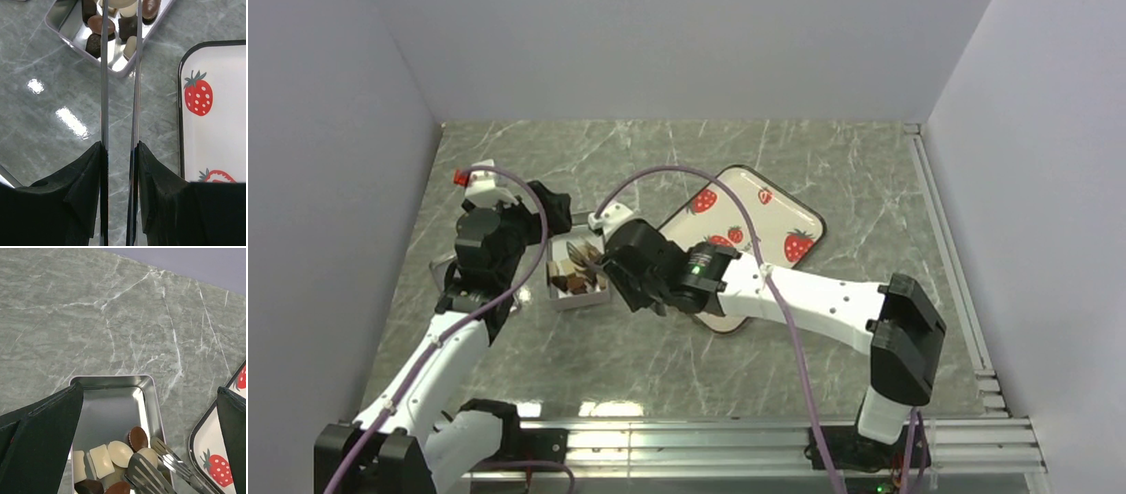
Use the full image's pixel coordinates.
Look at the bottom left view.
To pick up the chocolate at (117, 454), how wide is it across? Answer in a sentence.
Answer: The width of the chocolate at (117, 454) is 1.3 inches.
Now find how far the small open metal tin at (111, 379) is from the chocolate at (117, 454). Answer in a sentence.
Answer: A string stretched from the chocolate at (117, 454) to the small open metal tin at (111, 379) would measure 3.9 inches.
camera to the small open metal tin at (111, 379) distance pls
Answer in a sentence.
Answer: The small open metal tin at (111, 379) appears at a camera distance of 13.0 inches.
